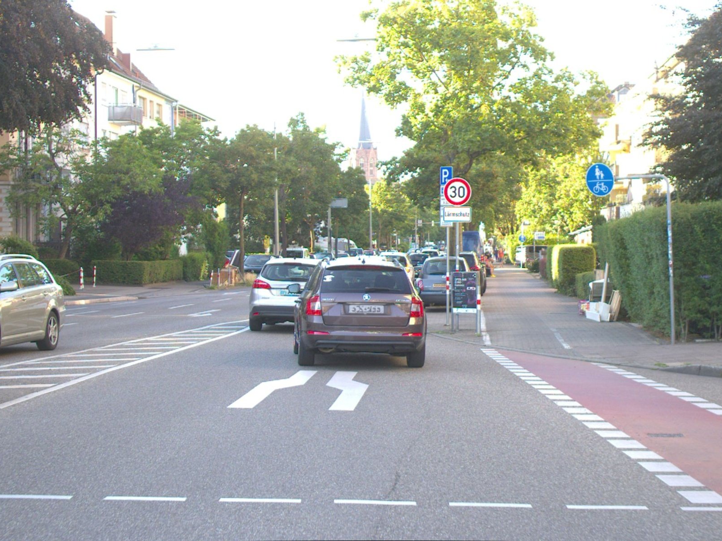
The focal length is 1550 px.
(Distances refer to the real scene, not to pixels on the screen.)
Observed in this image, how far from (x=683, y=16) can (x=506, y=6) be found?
10.4 metres

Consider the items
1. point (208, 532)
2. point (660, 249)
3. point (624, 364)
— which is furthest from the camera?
point (660, 249)

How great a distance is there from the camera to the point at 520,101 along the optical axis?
48.1m

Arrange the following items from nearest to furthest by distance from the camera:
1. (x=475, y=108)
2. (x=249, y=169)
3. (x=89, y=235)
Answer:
(x=475, y=108) < (x=89, y=235) < (x=249, y=169)

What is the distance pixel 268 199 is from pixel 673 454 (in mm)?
66780

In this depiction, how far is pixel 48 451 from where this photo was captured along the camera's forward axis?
11980mm

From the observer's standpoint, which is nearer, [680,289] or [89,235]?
[680,289]

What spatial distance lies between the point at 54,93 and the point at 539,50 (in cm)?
1424

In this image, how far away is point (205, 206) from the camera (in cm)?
7073

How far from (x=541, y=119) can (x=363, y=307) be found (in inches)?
966

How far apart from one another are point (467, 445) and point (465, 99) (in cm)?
3268

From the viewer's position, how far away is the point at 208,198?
7094 centimetres

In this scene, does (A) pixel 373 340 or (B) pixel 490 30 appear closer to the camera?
(A) pixel 373 340

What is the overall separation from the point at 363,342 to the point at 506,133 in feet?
80.4

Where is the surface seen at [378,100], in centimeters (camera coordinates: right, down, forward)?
(58, -552, 5043)

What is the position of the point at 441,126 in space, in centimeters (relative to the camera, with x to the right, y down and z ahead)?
(256, -454, 4891)

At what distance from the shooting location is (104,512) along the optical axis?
920cm

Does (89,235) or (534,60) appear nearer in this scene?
(534,60)

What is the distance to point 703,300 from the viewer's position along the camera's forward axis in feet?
88.4

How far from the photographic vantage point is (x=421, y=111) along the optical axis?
163 ft

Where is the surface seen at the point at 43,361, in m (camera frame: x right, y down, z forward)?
(-4.42, 1.26, 21.52)

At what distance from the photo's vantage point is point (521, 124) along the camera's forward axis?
4351 cm

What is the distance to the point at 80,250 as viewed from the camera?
232ft
